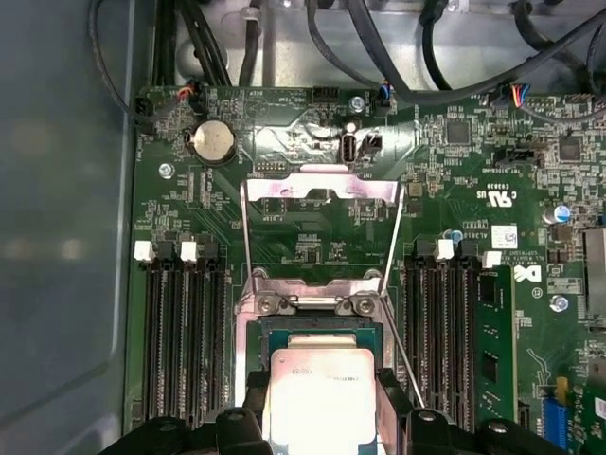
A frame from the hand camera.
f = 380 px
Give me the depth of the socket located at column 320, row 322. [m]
The camera is 0.162m from the socket located at column 320, row 322.

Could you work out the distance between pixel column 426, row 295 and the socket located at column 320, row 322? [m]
Looks like 0.055m.

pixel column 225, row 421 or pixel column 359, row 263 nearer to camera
Pixel column 225, row 421, I think.

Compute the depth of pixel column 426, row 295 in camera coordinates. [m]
Somewhere near 0.180m.

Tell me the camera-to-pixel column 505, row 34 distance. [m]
It's roughly 0.210m from the lens.

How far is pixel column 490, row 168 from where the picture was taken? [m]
It's roughly 0.189m from the lens.

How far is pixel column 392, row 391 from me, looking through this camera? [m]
I'd say 0.130m.

